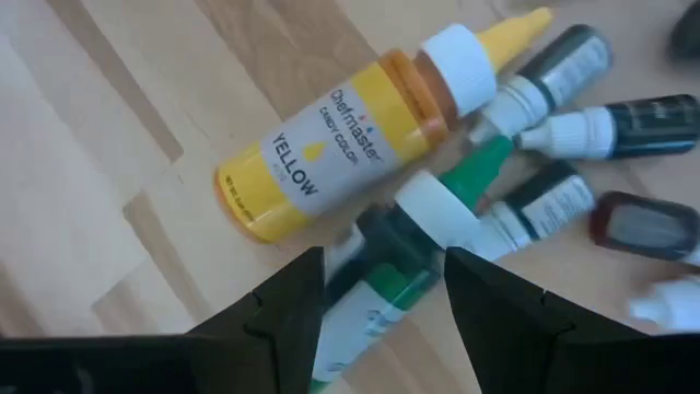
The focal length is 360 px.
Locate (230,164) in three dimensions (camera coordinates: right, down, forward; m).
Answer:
(-0.041, -0.012, 0.121)

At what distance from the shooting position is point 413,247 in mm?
111

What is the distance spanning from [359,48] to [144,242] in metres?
0.129

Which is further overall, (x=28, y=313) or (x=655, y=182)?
(x=28, y=313)

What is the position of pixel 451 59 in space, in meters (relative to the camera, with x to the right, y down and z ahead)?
(0.031, -0.042, 0.108)

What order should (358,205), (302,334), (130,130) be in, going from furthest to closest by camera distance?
(130,130), (358,205), (302,334)

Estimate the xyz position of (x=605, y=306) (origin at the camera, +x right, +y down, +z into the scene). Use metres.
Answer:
(0.091, 0.038, 0.125)

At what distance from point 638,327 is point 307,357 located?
118 mm

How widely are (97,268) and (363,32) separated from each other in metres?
0.164

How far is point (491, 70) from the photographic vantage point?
0.354ft

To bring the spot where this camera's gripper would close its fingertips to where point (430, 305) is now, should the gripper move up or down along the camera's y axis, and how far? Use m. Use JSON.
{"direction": "down", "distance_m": 0.023}

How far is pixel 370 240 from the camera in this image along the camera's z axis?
4.50 inches

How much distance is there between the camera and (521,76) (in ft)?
0.378

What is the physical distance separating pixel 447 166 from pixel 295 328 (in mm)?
87

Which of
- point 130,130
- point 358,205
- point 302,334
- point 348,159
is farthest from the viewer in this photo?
point 130,130

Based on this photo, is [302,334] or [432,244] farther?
[432,244]

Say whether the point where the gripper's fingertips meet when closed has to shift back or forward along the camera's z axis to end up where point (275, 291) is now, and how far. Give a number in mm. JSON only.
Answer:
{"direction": "back", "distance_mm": 34}

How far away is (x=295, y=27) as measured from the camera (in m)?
0.145

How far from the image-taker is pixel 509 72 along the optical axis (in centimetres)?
12.9

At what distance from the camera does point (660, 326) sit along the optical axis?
12.1 cm

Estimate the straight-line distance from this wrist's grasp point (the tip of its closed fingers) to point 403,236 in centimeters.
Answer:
0.9

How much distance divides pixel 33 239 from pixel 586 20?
0.262 metres

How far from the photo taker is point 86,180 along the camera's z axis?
16.9 centimetres

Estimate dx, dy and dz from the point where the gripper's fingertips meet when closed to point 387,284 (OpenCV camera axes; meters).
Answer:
(0.001, 0.008, 0.002)

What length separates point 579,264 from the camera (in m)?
0.126

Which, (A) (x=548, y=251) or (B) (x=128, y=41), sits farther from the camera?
(B) (x=128, y=41)

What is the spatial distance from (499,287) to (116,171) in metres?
0.170
